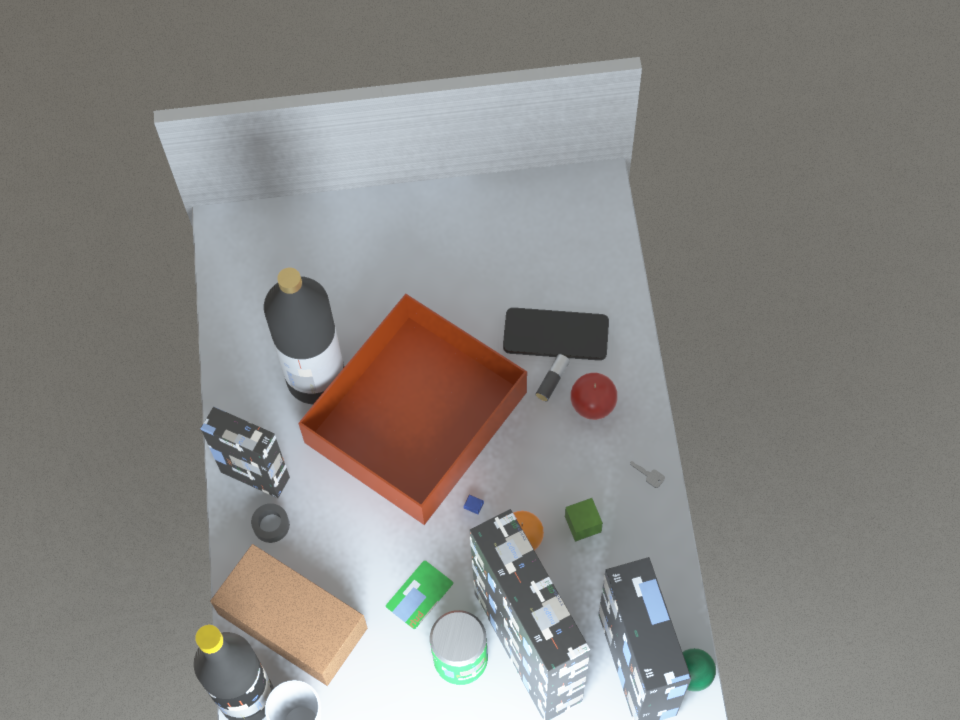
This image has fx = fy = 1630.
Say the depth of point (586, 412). 2.3 m.
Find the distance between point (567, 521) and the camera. 2.3 m.
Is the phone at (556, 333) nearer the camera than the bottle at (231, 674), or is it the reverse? The bottle.
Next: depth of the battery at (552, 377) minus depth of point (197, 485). -0.8 m.
